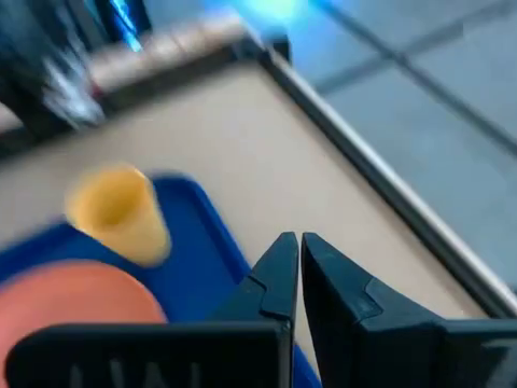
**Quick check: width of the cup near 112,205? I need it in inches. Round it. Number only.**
5

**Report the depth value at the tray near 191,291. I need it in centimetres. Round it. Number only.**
42

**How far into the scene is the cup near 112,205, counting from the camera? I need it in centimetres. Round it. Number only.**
39

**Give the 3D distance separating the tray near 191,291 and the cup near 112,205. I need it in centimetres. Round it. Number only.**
14

